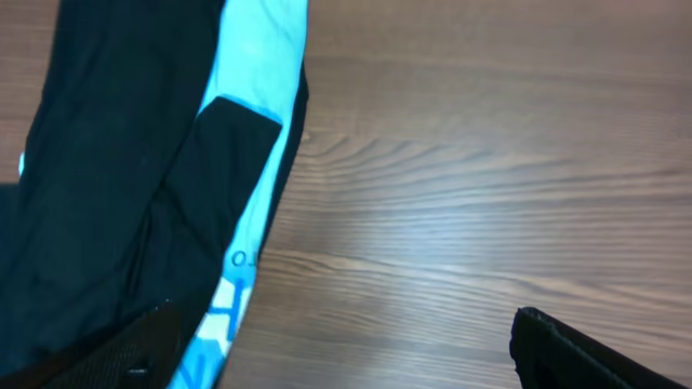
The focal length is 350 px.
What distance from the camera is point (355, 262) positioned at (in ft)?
1.102

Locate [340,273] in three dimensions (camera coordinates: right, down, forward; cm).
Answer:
(-0.7, 7.5, 33.4)

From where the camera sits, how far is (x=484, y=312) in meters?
0.323

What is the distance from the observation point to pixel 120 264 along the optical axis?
0.996 ft

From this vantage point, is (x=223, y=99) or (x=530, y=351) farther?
(x=223, y=99)

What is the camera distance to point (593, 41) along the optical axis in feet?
1.202

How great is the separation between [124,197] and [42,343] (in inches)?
5.59

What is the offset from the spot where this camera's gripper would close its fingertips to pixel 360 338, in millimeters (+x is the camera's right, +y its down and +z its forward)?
(14, 99, 228)

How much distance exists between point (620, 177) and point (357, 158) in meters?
0.258

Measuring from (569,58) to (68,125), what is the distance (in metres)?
0.515

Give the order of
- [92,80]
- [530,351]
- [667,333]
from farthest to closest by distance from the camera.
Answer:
1. [92,80]
2. [667,333]
3. [530,351]

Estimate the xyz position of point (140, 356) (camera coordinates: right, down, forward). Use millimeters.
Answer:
(-47, 36, 79)

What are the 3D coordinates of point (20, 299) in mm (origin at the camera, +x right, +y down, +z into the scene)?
(-293, 94, 312)

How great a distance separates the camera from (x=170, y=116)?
340 millimetres

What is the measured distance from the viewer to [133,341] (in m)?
0.076

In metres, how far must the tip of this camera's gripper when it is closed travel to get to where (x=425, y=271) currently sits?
0.251

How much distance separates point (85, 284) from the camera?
0.993ft

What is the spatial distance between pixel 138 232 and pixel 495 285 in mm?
327

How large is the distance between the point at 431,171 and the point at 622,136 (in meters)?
0.194

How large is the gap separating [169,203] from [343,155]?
0.550 ft

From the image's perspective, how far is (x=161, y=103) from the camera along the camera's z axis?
0.346 metres

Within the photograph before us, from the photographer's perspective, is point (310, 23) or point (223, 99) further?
point (310, 23)

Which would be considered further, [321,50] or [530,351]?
[321,50]

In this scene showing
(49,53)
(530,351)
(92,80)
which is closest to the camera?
(530,351)

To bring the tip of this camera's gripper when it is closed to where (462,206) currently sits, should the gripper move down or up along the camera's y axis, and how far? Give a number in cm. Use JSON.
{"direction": "up", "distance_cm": 2.2}

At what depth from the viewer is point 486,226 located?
1.107 feet

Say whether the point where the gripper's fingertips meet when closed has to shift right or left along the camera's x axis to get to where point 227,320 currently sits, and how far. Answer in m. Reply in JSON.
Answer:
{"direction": "left", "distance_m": 0.105}
